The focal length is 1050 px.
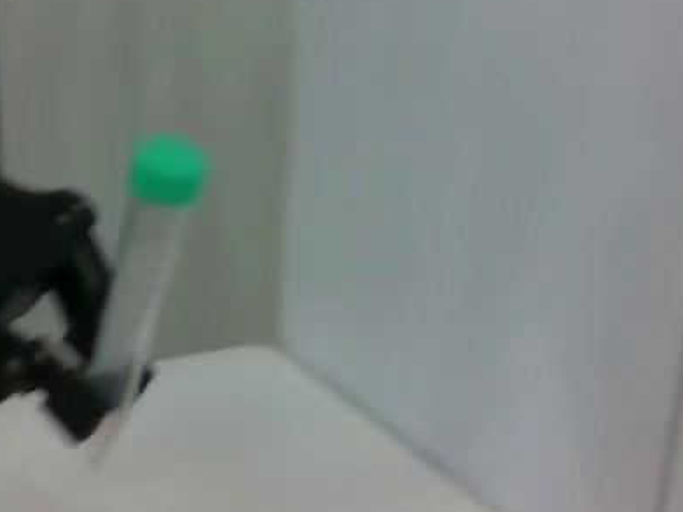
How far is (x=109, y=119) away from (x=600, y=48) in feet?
3.133

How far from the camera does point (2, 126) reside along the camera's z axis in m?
1.695

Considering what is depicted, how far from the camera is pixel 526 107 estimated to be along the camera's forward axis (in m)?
0.596

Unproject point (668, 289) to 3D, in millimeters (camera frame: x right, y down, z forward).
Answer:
(165, 17, 552)

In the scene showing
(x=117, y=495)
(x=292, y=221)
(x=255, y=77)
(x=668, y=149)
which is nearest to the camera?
(x=668, y=149)

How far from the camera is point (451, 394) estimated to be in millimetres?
701

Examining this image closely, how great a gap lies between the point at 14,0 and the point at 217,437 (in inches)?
41.83

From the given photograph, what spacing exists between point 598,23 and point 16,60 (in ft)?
4.109

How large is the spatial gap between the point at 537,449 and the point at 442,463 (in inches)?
3.74

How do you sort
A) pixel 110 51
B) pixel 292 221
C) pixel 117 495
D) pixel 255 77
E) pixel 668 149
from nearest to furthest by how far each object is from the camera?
pixel 668 149
pixel 117 495
pixel 292 221
pixel 255 77
pixel 110 51

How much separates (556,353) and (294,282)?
0.273m

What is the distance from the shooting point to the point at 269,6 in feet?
3.512

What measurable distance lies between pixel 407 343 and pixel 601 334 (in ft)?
0.544

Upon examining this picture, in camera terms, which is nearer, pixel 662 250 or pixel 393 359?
pixel 662 250

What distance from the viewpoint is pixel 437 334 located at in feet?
2.287

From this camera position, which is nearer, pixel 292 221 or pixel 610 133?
pixel 610 133

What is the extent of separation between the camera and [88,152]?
4.812ft

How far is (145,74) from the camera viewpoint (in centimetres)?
130.0

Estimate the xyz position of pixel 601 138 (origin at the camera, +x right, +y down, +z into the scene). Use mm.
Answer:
(136, -62, 566)

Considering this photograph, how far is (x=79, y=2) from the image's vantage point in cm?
141.7

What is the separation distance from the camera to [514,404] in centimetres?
65.5

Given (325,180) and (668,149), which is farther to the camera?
(325,180)

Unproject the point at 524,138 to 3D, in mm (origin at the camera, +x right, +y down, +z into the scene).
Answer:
(102, -66, 601)
